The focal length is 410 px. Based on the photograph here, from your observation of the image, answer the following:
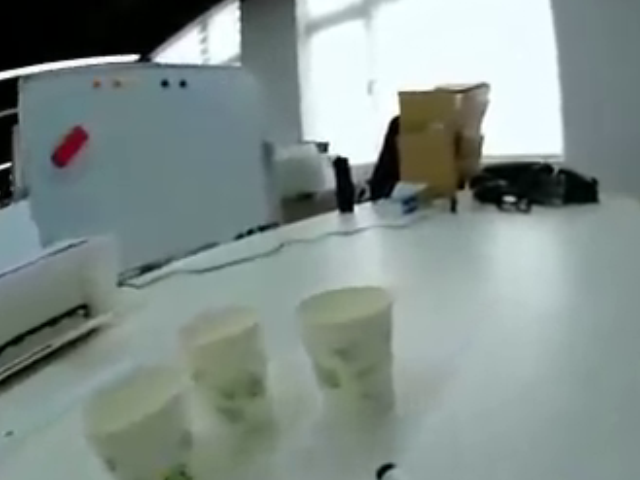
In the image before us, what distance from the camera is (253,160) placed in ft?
4.863

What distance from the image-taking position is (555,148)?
1.915 m

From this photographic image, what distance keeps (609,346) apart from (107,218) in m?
1.156

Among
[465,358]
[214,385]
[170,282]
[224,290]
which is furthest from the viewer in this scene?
[170,282]

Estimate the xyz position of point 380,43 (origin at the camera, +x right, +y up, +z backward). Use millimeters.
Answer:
(319, 1314, -2485)

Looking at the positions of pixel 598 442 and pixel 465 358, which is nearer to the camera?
pixel 598 442

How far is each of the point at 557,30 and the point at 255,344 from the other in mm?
2285

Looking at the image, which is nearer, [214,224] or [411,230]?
[411,230]

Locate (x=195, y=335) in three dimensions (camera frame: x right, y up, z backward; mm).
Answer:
(-93, -65, -285)

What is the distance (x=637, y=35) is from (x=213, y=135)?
6.684 feet

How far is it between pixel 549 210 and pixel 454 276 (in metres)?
0.710

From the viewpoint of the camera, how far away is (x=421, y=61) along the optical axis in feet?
7.645

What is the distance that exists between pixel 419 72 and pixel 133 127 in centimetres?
182.7

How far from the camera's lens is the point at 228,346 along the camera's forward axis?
0.269 meters

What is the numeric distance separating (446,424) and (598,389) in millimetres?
126

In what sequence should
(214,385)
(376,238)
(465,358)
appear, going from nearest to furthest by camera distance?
(214,385) → (465,358) → (376,238)

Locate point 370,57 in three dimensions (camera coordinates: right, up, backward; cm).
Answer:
(26.9, 123.3, -254.9)

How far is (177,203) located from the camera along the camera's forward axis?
48.60 inches

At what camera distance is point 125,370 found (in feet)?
1.484

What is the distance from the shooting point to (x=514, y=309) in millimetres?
426

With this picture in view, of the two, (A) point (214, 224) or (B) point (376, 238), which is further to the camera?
(A) point (214, 224)

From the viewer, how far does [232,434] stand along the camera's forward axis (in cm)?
28.7

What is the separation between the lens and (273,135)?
10.590 ft
